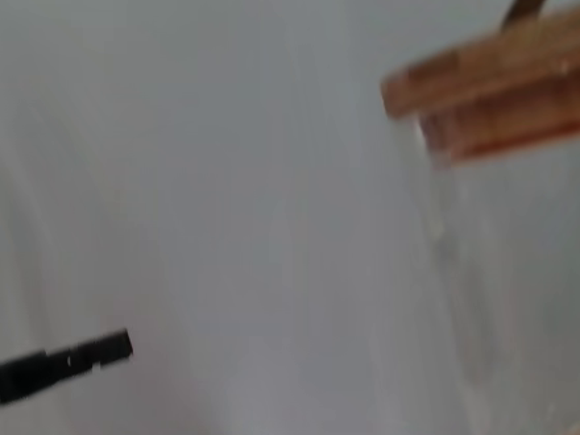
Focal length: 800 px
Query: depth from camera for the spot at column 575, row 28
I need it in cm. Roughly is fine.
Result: ~20 cm
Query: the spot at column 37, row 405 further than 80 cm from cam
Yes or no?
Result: yes
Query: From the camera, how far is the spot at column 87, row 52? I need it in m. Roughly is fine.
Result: ~0.87 m
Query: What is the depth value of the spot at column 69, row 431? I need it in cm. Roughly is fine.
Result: ~118 cm
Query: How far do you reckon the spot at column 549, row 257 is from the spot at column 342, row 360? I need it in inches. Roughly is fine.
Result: ~10 in
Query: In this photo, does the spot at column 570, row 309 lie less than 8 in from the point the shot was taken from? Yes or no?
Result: no
